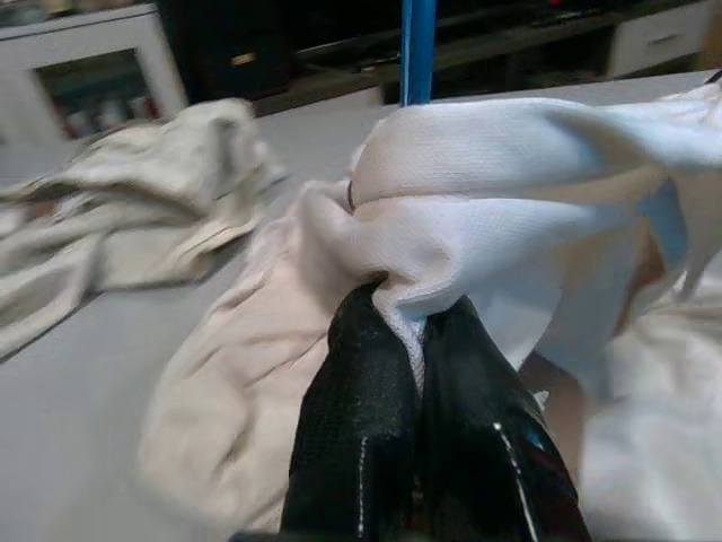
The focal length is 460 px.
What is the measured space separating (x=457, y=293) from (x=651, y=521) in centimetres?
17.5

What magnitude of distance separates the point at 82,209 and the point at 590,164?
1.409 feet

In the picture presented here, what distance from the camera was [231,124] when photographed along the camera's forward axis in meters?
0.424

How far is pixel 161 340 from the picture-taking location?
0.320 m

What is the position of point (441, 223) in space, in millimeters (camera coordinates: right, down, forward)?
(12, -8, 72)

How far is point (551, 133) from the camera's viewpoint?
0.079 metres

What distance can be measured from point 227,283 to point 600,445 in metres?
0.281

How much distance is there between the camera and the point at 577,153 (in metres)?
0.083

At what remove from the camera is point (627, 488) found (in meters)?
0.191

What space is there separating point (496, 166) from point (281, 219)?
0.350 meters

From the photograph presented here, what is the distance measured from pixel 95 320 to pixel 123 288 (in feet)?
0.129

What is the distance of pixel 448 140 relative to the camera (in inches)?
2.94

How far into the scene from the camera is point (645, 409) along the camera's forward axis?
222mm

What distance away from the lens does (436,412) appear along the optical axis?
0.062 meters

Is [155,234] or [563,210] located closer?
[563,210]

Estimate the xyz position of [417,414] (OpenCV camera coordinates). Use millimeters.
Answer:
(8, 20, 66)

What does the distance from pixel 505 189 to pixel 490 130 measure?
10 millimetres

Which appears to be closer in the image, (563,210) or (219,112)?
(563,210)

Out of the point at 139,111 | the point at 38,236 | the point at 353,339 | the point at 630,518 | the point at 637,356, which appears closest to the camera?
the point at 353,339

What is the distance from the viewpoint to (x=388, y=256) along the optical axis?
0.240ft

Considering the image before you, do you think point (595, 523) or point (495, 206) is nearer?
point (495, 206)

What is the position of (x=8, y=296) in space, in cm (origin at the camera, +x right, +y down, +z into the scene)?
(-26.5, 1.5, 33.7)

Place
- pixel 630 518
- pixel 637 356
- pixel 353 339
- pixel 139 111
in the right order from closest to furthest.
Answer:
pixel 353 339 < pixel 630 518 < pixel 637 356 < pixel 139 111
